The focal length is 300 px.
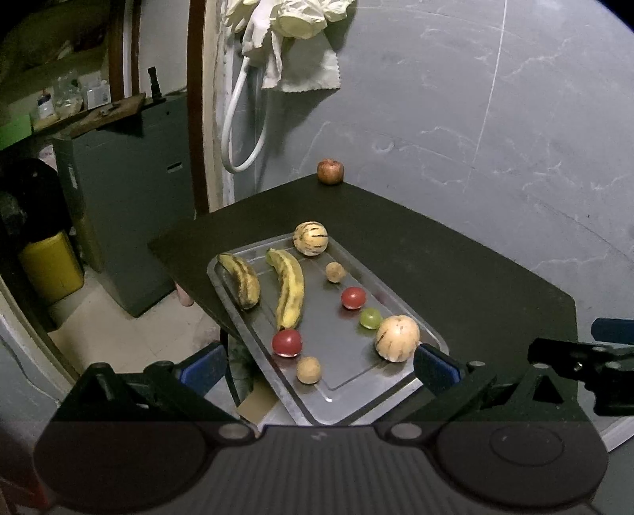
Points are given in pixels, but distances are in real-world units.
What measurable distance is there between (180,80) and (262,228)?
101.0 centimetres

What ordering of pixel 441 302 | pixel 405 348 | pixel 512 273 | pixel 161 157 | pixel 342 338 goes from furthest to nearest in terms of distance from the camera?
pixel 161 157 > pixel 512 273 > pixel 441 302 > pixel 342 338 > pixel 405 348

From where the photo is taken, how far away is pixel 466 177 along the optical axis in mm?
524

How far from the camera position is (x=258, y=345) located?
1.011ft

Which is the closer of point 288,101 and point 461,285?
point 461,285

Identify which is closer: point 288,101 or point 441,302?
point 441,302

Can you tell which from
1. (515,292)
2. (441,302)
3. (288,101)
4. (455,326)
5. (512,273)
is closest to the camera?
(455,326)

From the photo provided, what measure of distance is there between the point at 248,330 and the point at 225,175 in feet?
2.170

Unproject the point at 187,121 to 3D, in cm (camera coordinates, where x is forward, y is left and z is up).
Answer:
(99.3, 54.5, 62.4)

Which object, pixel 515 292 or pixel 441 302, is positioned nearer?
pixel 441 302

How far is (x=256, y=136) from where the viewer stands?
0.813 meters

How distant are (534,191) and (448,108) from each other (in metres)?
0.236

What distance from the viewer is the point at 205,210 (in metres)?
0.931

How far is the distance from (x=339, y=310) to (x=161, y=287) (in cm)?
119.2

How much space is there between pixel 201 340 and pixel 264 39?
112.1 cm

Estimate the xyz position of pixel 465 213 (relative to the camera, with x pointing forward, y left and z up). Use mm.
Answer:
(562, -309, 130)

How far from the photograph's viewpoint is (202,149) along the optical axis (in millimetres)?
775

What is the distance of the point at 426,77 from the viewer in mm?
462

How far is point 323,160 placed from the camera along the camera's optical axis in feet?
2.205

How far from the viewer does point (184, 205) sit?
1.192 metres

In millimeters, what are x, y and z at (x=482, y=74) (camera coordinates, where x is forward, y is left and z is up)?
(390, -304, 374)

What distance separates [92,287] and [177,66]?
1241 millimetres

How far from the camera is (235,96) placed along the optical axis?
56.4cm
